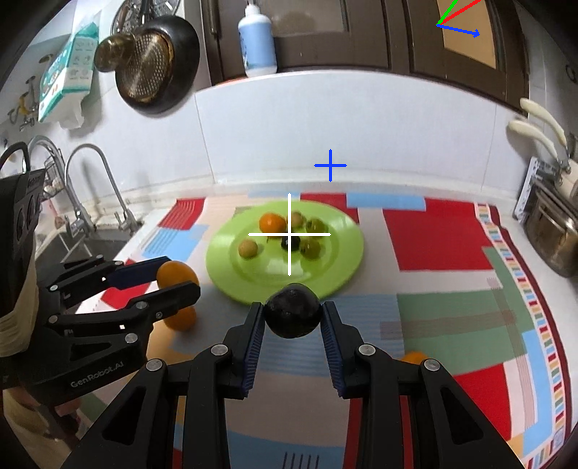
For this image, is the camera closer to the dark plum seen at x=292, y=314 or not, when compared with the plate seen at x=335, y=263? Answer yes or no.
yes
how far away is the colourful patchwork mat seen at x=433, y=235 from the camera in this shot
~31 cm
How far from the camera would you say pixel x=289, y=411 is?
~16 cm
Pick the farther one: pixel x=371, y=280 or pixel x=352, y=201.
pixel x=352, y=201
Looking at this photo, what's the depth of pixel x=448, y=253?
~28 cm
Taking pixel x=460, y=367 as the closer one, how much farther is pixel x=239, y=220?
~20 cm
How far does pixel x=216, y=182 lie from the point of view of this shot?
~44 cm
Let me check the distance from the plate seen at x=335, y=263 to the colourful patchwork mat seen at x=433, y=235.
~19 cm
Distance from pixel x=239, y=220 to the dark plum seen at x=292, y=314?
~28 cm
